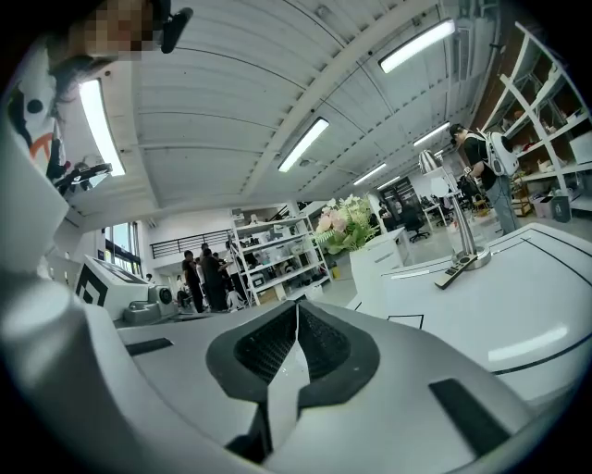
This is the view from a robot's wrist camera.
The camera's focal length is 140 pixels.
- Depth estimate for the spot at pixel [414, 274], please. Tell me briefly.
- 0.46 m or so.
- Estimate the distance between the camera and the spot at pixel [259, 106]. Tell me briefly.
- Estimated at 1.38 m.
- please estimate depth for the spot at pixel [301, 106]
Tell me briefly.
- 1.49 m or so.
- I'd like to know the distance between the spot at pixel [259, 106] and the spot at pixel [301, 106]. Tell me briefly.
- About 0.54 m apart.
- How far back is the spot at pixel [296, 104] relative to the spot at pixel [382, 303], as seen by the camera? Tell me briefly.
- 1.21 m.
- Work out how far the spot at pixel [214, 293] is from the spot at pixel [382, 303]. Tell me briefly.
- 3.39 m
